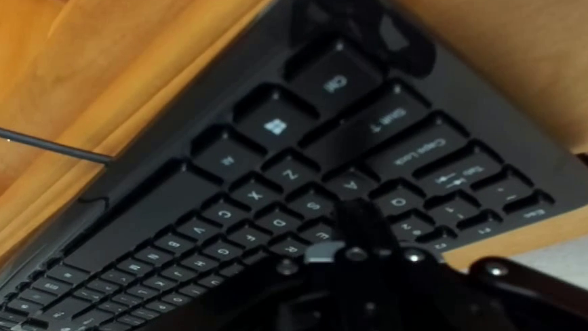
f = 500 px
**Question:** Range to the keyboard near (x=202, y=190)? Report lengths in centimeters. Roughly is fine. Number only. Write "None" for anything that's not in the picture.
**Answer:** 18

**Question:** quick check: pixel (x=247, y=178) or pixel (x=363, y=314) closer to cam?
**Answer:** pixel (x=363, y=314)

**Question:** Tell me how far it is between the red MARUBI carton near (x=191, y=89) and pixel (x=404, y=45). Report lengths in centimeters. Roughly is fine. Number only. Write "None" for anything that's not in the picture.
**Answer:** None

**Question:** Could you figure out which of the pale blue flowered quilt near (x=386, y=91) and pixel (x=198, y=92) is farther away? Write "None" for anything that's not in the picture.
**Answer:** None

